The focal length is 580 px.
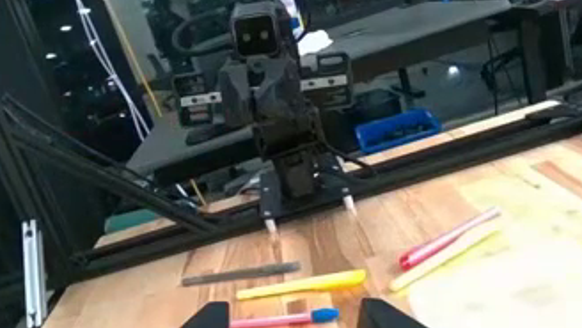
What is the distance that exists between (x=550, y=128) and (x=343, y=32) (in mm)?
736

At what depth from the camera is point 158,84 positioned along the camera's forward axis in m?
3.605

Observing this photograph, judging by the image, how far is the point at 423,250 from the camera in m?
0.574

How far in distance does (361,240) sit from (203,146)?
53.4cm

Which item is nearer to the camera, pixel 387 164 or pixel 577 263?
pixel 577 263

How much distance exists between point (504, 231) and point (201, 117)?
326 mm

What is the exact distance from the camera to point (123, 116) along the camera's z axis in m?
3.436

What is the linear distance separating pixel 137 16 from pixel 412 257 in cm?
327.4

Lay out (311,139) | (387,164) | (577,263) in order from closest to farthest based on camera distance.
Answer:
(577,263)
(311,139)
(387,164)

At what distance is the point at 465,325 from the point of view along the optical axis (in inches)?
17.60

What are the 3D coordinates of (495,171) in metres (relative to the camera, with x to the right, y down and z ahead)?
(0.250, 0.011, 0.735)

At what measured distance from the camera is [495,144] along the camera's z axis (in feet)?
2.601

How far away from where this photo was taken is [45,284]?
765 millimetres

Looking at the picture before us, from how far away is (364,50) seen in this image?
1.101 metres

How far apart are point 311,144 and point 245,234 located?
14.8cm

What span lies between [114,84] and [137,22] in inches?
16.35

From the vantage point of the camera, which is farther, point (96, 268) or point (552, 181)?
point (96, 268)

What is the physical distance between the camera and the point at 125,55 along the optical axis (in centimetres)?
350.8

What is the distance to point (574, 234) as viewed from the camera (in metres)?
0.536

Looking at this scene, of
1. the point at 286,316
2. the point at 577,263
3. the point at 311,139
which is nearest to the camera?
the point at 577,263

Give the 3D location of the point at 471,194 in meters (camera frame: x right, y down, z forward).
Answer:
(0.207, 0.037, 0.686)

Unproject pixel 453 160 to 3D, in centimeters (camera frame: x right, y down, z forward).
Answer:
(21.1, -0.3, 78.2)

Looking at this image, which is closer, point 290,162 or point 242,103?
point 242,103
